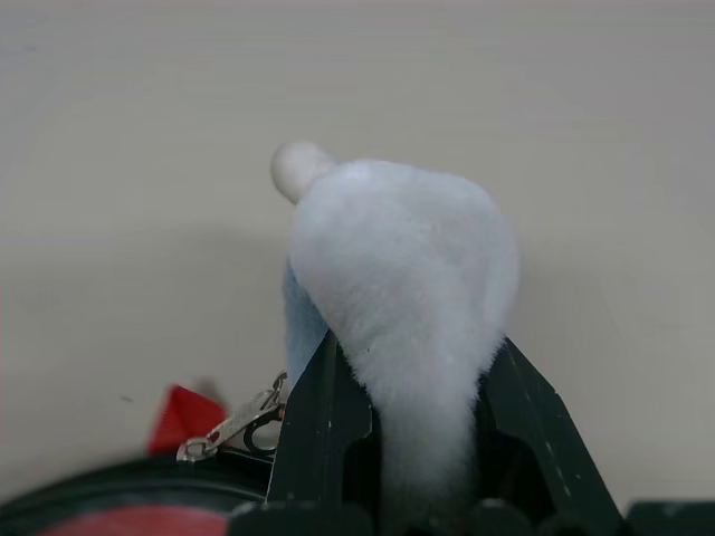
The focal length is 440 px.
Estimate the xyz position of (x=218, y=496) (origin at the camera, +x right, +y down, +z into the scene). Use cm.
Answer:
(-3.7, 6.3, 12.0)

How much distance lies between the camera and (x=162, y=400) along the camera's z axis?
5.82 inches

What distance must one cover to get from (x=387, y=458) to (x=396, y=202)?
0.127 feet

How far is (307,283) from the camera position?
0.073 metres

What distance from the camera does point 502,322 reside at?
0.233 ft

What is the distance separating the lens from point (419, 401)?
6.3 cm

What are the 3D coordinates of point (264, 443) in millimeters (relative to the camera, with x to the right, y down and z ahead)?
(-26, 53, 131)

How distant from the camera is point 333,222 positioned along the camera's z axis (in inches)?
2.78

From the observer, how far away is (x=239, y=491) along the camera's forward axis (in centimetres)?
11.7

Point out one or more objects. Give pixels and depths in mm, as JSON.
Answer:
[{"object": "metal clasp", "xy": [235, 430], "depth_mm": 130}]

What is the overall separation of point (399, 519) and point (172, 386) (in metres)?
0.109

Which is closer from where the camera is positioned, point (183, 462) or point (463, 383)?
point (463, 383)

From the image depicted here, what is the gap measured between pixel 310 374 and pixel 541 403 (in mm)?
34

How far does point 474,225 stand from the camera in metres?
0.073

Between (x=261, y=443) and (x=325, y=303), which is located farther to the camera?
(x=261, y=443)

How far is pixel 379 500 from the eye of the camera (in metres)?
0.063
